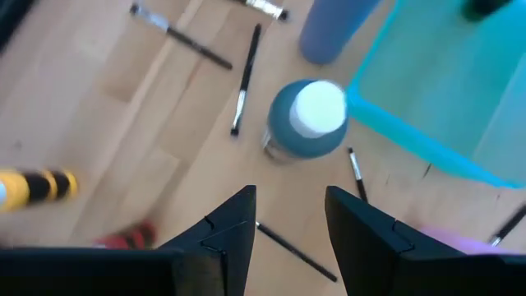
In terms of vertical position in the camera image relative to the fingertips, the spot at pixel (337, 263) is further down.
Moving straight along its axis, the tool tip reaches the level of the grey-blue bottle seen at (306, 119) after 3.5 centimeters.
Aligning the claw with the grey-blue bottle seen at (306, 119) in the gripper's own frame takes 1.0 centimeters right and 2.4 centimeters up.
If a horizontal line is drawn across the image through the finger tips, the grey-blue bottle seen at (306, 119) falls above it.
